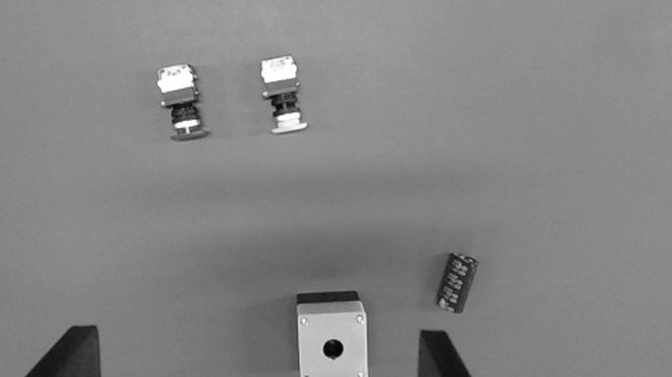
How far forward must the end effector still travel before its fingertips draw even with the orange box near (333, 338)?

387 millimeters

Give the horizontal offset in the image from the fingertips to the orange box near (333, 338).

50 millimeters right

